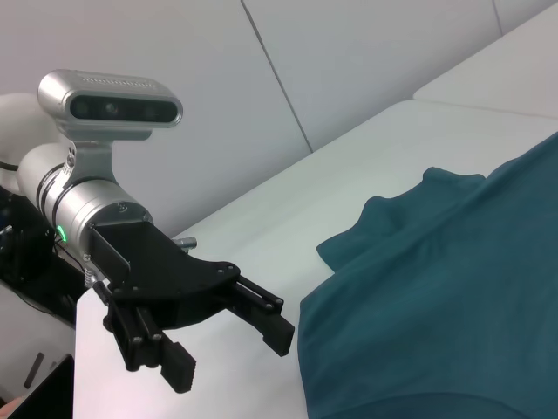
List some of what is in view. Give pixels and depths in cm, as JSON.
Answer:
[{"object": "shirt", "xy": [436, 305], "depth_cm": 40.8}]

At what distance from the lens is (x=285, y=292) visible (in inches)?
20.83

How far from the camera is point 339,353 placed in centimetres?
41.2

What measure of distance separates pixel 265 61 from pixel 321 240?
13.75 inches

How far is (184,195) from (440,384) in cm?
57.4

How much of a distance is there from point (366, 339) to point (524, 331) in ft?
0.372

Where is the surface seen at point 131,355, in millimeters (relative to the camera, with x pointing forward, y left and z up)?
(274, 79, -74)

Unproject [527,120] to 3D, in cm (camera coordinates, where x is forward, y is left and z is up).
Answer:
(60.2, -27.5, 10.3)

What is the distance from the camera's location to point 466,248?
0.450 m

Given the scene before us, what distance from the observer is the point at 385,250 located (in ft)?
1.609

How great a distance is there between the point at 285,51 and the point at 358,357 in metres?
0.546

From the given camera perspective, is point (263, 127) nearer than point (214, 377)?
No

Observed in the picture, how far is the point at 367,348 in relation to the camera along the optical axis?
404 millimetres

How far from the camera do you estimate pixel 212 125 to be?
2.671 ft

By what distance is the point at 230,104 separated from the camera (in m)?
0.812

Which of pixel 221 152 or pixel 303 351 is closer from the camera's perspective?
pixel 303 351

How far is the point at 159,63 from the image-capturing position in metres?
0.764

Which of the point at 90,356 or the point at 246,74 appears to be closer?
the point at 90,356
